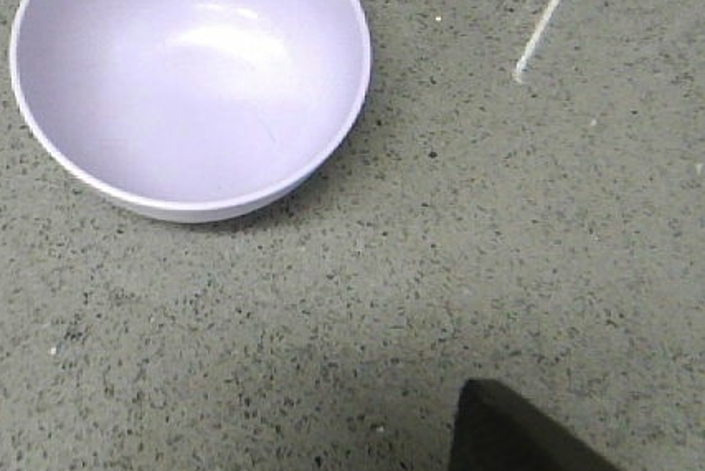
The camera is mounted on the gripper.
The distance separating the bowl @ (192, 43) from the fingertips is 0.260 meters.
